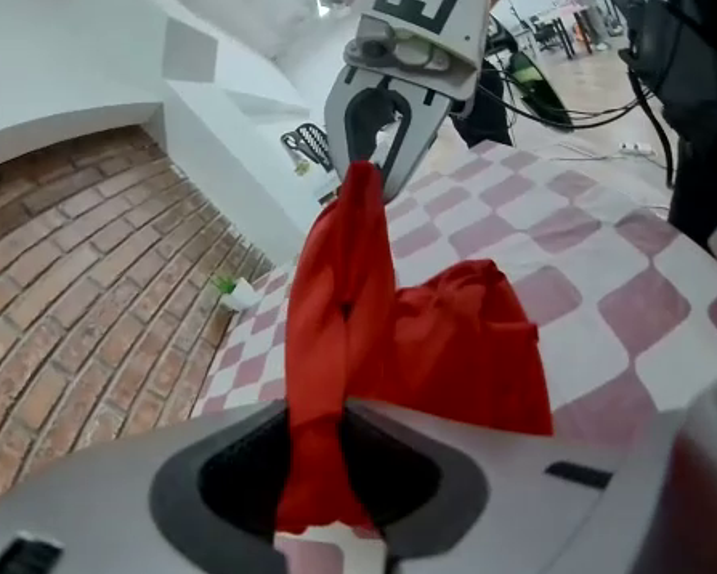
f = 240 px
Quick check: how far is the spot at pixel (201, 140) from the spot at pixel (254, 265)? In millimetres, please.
~488mm

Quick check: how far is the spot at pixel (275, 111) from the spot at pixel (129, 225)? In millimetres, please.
~2504mm

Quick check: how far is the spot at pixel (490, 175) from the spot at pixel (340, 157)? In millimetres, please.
~369mm

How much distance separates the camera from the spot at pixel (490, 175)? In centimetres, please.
~42.6cm

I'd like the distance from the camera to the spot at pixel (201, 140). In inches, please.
~24.8in

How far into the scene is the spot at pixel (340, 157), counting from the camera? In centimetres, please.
~19.1cm

